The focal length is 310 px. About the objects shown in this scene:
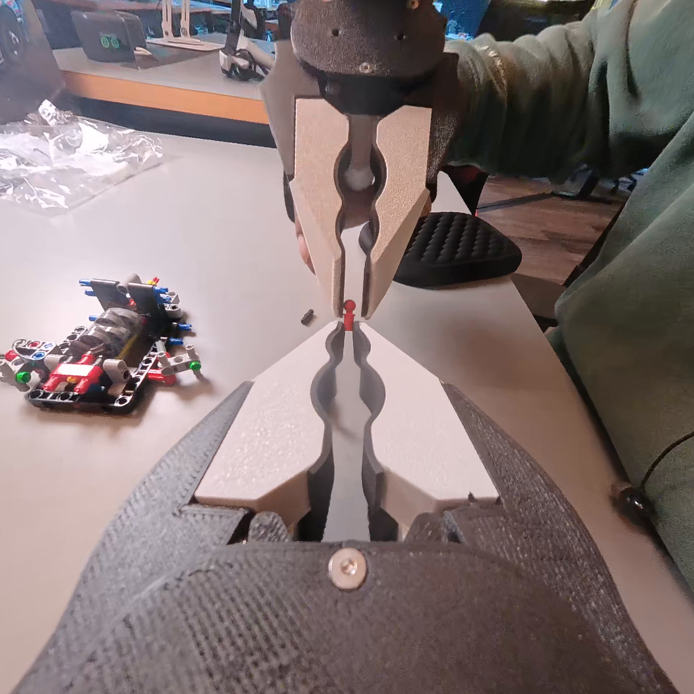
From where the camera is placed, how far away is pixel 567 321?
10.64 inches

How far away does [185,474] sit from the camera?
6.9 cm

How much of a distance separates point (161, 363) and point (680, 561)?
0.995 ft

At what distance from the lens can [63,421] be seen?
0.184m

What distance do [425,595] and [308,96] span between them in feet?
0.617

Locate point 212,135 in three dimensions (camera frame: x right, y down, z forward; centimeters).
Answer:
(-24.1, -37.9, 57.6)

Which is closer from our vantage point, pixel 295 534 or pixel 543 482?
pixel 543 482

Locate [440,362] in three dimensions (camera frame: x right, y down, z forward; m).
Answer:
(0.075, 0.013, 0.251)

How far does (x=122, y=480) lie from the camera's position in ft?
0.543

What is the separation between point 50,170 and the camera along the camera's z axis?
37.5 centimetres

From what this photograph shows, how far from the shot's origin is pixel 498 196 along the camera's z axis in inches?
105.98

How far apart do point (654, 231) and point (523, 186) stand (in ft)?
11.153

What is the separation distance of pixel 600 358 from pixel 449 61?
21.1 cm

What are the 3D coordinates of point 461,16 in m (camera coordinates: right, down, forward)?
(1.422, -4.072, 3.965)

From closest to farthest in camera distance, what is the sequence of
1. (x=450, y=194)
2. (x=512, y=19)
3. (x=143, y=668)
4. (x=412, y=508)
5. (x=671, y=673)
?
(x=143, y=668)
(x=412, y=508)
(x=671, y=673)
(x=450, y=194)
(x=512, y=19)

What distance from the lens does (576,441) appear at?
21.3 cm

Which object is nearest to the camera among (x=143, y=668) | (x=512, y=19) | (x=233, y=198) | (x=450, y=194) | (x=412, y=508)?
(x=143, y=668)

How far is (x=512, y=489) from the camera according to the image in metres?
0.065

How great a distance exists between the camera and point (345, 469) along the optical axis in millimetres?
182

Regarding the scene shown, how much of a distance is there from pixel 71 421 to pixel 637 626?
1.042ft

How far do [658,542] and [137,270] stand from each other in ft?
1.396

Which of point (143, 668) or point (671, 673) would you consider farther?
point (671, 673)
